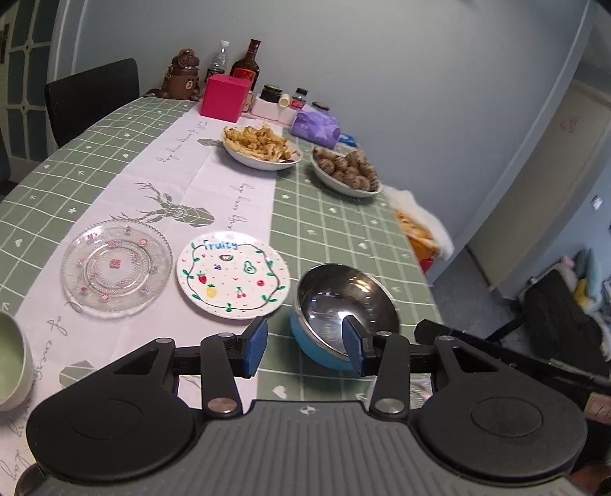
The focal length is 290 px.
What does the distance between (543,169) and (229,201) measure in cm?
262.9

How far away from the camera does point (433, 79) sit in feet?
2.86

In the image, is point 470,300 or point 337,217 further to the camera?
point 470,300

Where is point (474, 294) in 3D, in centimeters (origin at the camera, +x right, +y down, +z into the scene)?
(135.8, 32.0, 200.4)

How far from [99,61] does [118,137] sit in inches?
25.72

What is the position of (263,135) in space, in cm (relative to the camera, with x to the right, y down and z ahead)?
(-10.0, -28.0, 62.2)

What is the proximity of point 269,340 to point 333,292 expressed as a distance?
0.10m

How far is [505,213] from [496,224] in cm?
14.8

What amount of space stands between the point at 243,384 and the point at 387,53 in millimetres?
1079

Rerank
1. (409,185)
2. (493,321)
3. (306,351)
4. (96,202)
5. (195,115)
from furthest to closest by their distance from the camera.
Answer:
(493,321) > (409,185) > (195,115) > (96,202) > (306,351)

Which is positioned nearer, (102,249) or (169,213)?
(102,249)

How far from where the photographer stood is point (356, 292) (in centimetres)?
34.2

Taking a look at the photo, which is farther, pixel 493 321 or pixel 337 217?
pixel 493 321

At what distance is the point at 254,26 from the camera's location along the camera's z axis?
0.72 meters

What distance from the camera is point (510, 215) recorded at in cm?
209.1

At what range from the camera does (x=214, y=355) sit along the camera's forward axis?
85mm

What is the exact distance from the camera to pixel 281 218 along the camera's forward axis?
0.49 m

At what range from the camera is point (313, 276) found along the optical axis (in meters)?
0.32

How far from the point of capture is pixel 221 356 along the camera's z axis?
0.276 ft

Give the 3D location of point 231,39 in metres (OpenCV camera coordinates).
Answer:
(-0.254, -0.735, 0.742)

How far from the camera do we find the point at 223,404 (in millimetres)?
60

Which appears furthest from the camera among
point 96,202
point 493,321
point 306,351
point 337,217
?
point 493,321

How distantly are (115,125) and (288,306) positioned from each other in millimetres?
604
